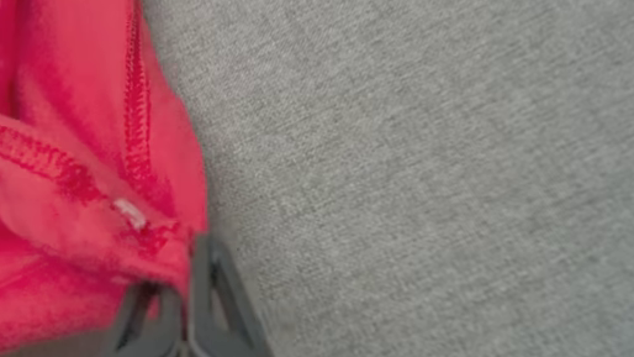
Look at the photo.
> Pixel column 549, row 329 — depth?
about 11.7 cm
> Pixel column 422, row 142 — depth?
about 14.1 cm
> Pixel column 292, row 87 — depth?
about 15.8 cm
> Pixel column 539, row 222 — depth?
about 12.6 cm
